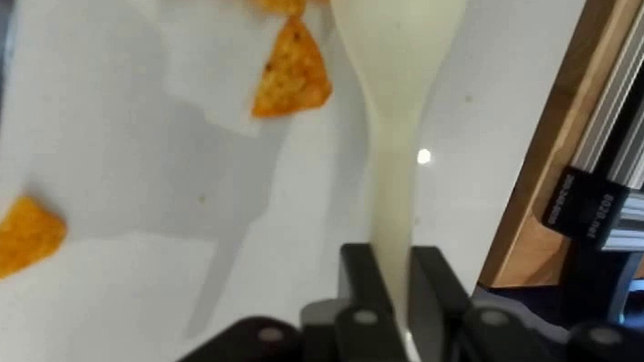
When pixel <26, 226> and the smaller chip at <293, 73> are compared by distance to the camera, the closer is pixel <26, 226>.
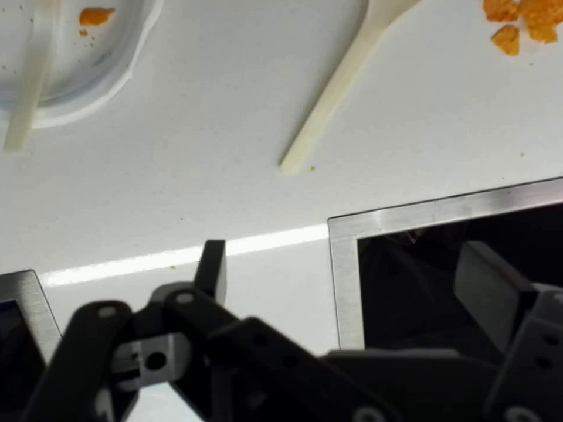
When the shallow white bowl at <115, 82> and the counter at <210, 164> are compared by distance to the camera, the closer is the shallow white bowl.
